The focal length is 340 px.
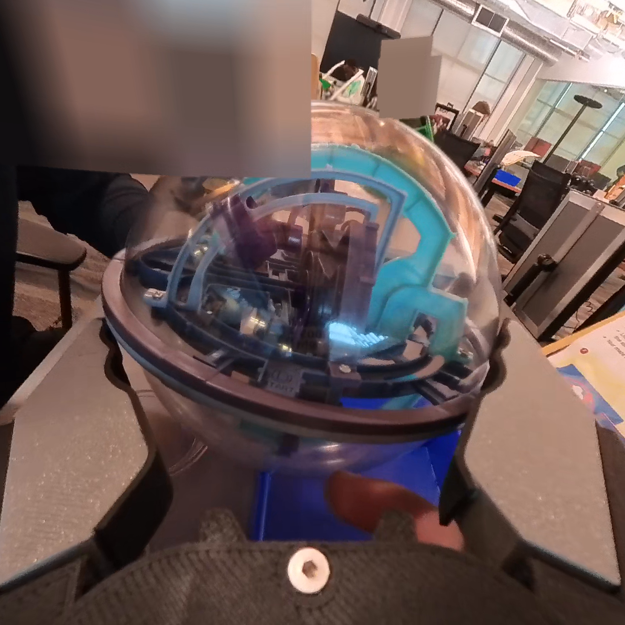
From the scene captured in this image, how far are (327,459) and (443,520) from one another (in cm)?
4.1

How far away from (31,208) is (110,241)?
4.230 feet

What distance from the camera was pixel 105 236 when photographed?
0.431 m

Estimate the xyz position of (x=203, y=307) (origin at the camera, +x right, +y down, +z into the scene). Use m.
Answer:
(-0.033, -0.001, 0.103)

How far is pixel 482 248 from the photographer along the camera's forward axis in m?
0.120

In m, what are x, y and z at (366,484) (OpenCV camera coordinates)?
(0.018, 0.061, 0.116)

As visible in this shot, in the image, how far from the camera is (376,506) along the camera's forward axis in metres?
0.111

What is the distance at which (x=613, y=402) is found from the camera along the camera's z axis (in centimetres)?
30.3

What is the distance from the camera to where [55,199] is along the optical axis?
42.2cm

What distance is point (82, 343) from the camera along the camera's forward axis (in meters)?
0.103

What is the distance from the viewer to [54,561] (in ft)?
0.166

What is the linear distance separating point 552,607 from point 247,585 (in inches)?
1.72

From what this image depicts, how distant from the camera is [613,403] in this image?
0.302 m

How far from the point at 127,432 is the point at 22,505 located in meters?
0.020

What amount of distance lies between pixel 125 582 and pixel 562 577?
0.065 m

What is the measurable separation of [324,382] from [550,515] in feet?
0.181

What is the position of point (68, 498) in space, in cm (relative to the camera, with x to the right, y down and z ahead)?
(-4.5, 3.4, 6.0)

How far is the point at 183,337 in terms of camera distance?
0.327 ft
